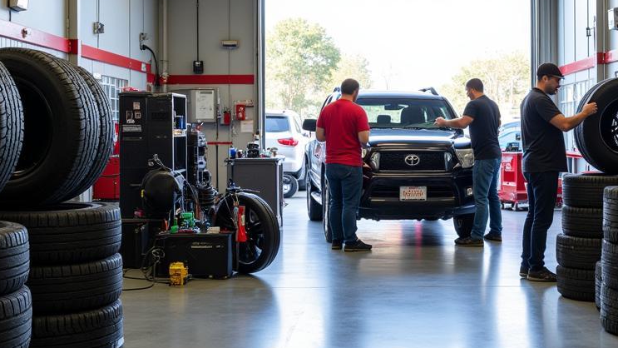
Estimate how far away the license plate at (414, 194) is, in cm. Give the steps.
Edges: (399, 193), (427, 193)
True size ≈ 27.9 cm
Apparent size = 427 - 399 = 28 px
Focal length ≈ 830 px
Depth = focal length · true size / apparent size = 830 · 27.9 / 28 = 827.0 cm
